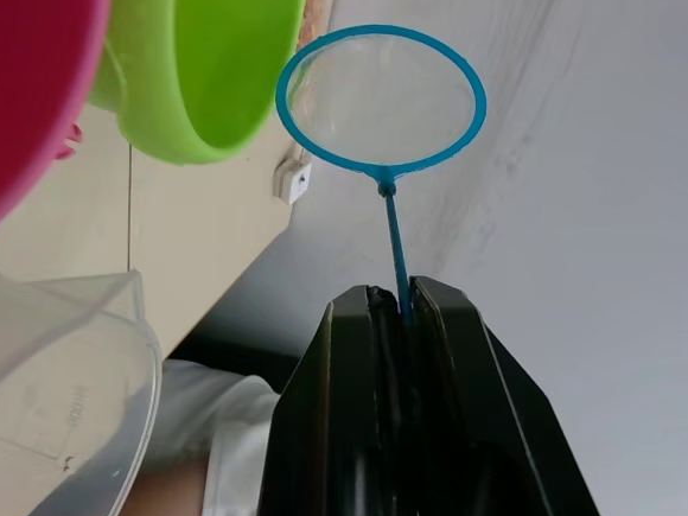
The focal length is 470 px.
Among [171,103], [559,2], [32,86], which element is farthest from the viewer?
[559,2]

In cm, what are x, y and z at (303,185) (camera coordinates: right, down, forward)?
(-5.4, -9.6, 62.0)

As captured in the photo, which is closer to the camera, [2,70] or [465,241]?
[2,70]

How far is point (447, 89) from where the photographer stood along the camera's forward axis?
176mm

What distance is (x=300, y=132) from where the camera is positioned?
16.3 cm

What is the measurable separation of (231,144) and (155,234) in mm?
169

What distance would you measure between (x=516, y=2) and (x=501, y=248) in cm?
30.3

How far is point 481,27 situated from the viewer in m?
0.523

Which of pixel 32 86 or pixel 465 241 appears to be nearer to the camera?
pixel 32 86

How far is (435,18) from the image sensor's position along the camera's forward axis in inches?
20.74

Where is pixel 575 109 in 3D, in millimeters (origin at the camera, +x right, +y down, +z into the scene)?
(276, -177, 543)

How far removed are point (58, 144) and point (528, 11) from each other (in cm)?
54.3

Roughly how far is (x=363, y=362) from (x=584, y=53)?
1.912 feet

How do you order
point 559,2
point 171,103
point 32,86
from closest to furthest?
point 32,86
point 171,103
point 559,2

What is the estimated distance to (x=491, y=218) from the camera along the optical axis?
24.65 inches

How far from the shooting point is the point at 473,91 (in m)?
0.175

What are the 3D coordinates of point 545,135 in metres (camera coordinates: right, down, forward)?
(0.247, -0.150, 0.563)

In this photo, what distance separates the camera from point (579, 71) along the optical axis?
1.727 feet

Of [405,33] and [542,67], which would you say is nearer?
[405,33]

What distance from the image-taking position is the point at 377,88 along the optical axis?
0.176m

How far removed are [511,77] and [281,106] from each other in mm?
464

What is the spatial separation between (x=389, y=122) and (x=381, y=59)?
0.031 m

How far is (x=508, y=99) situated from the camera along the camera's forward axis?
55.1 cm
